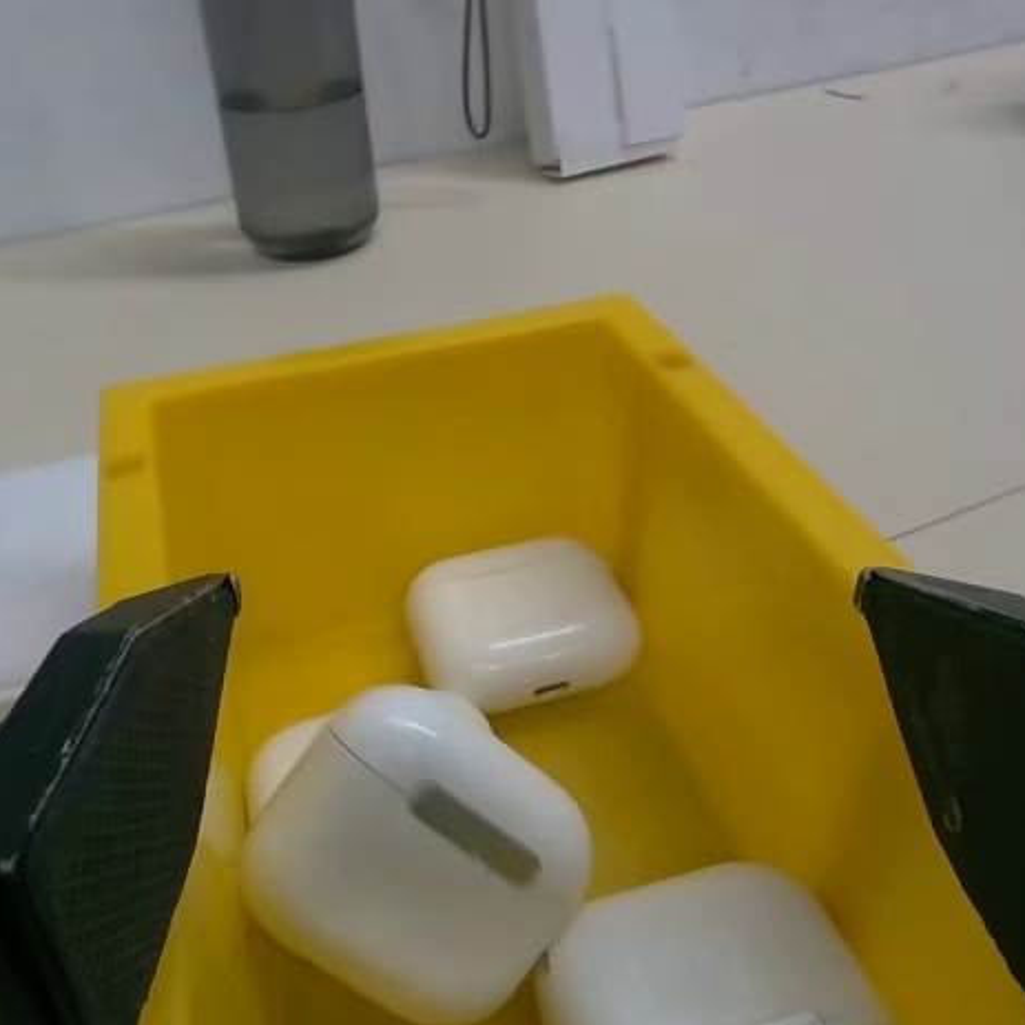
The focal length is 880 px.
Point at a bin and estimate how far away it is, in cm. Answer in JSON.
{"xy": [698, 499], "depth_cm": 18.8}
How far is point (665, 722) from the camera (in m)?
0.215
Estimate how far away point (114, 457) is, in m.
0.184
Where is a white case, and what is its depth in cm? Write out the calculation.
Pixel: (716, 964)
Edges: (547, 963), (855, 963)
Size in pixels = 855 − 547 = 308 px
True size ≈ 5.3 cm
Depth = focal length × true size / size in pixels = 880 × 5.3 / 308 = 15.1 cm
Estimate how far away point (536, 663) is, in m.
0.207
